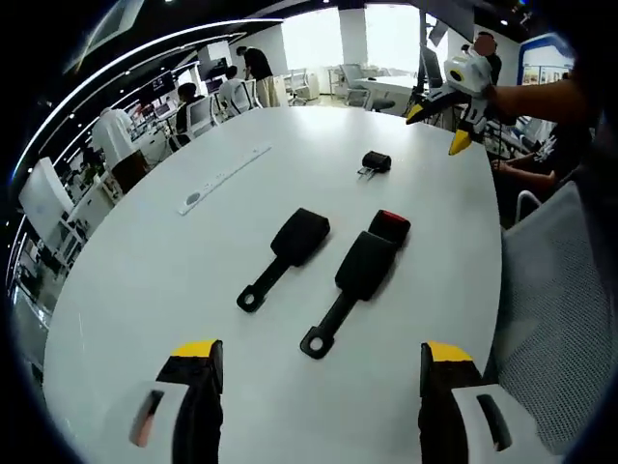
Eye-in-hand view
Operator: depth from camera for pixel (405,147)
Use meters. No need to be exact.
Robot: 0.44
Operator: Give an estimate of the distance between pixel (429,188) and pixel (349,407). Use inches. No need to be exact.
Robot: 14
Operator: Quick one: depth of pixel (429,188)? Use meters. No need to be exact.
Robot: 0.33
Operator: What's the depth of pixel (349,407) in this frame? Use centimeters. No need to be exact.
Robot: 15
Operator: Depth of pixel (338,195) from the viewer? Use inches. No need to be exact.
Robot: 13
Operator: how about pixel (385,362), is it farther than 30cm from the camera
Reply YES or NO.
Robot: NO
